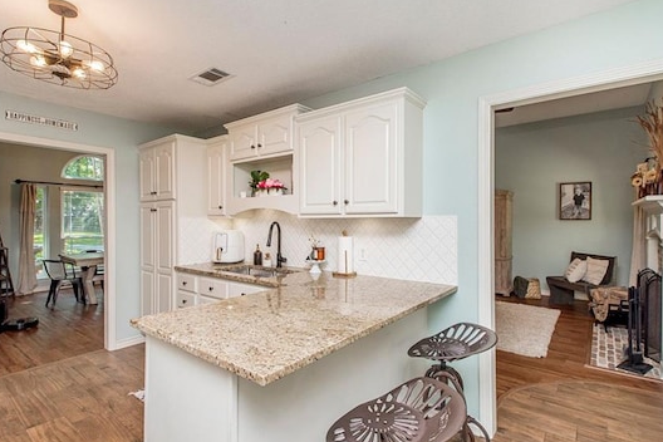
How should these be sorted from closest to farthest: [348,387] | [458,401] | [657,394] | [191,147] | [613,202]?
[458,401] → [348,387] → [657,394] → [191,147] → [613,202]

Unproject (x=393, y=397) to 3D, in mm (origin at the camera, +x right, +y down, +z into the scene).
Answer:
(245, 697, 1404)

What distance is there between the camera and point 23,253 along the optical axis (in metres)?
6.31

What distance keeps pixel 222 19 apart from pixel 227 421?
2016 millimetres

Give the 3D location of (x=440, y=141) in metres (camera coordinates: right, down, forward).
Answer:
(0.77, -0.56, 2.54)

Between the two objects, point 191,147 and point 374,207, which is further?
point 191,147

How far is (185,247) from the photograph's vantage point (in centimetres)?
371

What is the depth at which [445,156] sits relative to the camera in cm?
251

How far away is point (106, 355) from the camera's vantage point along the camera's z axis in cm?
359

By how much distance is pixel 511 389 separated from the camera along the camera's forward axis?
2.89 metres

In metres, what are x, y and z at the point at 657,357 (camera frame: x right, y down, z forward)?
(3.01, 1.26, 3.32)

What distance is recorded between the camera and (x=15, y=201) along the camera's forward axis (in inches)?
248

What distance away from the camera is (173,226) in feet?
12.0

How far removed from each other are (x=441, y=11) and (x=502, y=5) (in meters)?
0.31

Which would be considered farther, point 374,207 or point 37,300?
point 37,300

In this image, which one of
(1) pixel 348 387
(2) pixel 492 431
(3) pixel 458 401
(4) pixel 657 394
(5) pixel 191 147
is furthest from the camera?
(5) pixel 191 147

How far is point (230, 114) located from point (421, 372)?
10.1 feet

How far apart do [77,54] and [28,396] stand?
2.60 m

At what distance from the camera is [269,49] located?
2.39 m

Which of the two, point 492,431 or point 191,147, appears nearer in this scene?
point 492,431

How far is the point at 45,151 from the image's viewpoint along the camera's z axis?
6.62 m

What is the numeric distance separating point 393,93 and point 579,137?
5.00 metres

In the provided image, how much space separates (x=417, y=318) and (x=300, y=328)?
1111 mm
